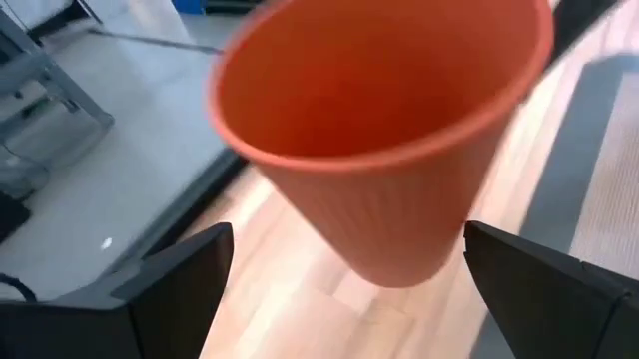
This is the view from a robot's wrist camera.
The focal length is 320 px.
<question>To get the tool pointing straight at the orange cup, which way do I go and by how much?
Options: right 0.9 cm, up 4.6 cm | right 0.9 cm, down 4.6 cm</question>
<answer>right 0.9 cm, up 4.6 cm</answer>
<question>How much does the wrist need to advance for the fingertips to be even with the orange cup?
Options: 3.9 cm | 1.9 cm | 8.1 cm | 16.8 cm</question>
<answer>3.9 cm</answer>
